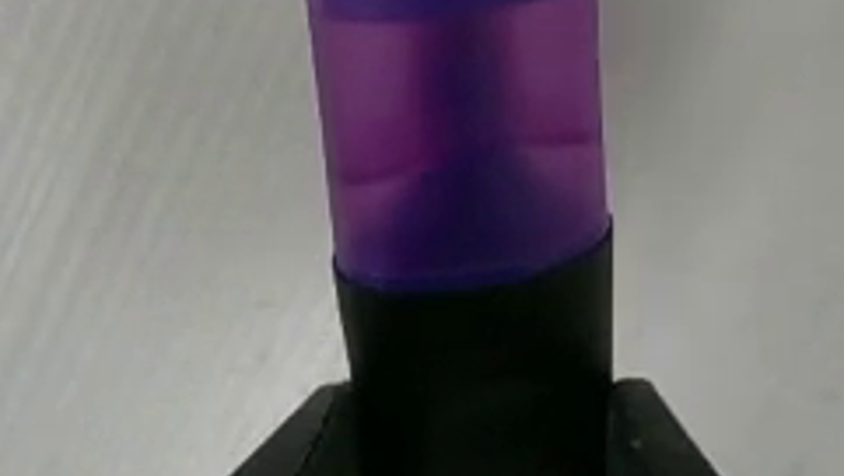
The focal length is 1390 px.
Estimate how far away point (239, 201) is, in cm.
19.0
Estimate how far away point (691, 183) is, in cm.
19.8
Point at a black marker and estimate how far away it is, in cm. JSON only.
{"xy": [450, 8], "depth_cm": 11.6}
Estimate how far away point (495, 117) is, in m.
0.121
